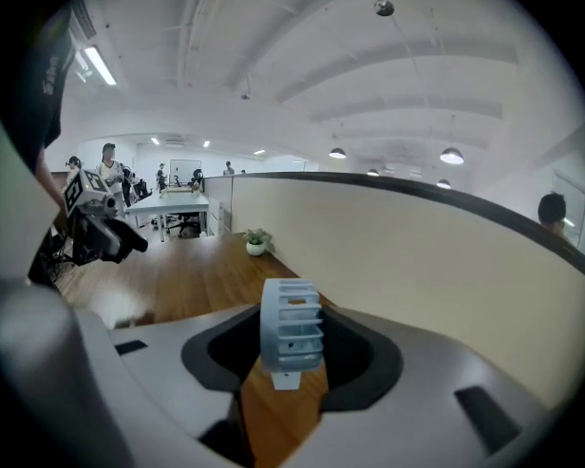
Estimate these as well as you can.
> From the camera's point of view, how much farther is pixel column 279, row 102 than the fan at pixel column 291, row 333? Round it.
approx. 3.2 metres
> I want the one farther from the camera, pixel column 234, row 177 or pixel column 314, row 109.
pixel column 314, row 109
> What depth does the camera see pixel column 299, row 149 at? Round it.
approx. 4.3 metres
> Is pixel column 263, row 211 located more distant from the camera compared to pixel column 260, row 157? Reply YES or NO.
NO
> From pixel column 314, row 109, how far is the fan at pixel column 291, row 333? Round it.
approx. 4.9 metres
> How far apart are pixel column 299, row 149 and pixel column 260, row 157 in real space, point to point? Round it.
approx. 1.4 metres
